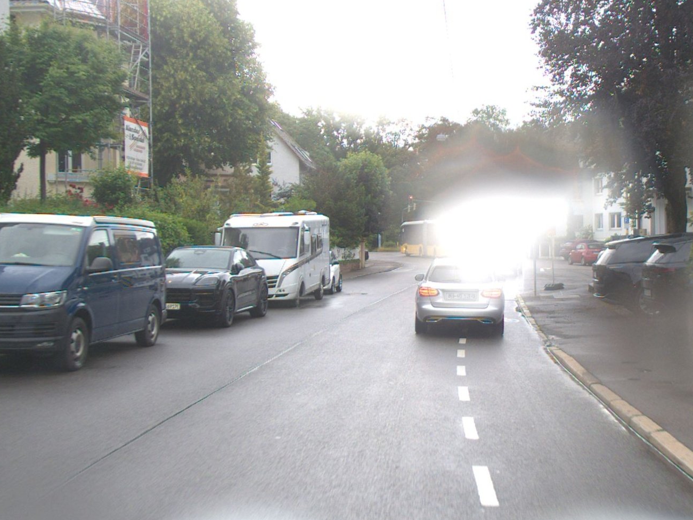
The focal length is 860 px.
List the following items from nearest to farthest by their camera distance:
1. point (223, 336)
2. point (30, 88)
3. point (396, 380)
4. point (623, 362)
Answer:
point (396, 380)
point (623, 362)
point (223, 336)
point (30, 88)

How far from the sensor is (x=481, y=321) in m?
15.8

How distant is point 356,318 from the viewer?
20437 mm

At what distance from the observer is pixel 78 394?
386 inches

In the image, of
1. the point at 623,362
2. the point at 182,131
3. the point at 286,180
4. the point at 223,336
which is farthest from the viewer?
the point at 286,180

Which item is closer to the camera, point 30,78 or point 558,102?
point 30,78

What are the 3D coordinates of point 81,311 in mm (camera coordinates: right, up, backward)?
(-3536, -666, -11883)

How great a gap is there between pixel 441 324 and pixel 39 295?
26.1 feet

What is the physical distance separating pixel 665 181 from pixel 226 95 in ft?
89.4

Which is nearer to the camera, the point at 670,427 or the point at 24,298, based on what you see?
the point at 670,427

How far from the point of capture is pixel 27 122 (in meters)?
19.9

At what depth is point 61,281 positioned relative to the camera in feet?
37.1

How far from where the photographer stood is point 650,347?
1340 centimetres

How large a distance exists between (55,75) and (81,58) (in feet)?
3.38

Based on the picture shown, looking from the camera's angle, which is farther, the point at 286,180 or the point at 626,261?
the point at 286,180

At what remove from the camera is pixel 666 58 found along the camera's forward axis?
20362mm

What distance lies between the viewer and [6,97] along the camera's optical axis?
1871 centimetres

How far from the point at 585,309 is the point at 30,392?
15.8m

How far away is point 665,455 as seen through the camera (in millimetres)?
6833

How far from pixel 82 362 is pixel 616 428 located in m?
7.12

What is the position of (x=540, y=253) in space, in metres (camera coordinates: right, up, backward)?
(17.49, 0.54, -76.31)

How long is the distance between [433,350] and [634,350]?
3.21m

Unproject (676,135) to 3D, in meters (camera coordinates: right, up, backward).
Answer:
(7.56, 2.72, -19.17)
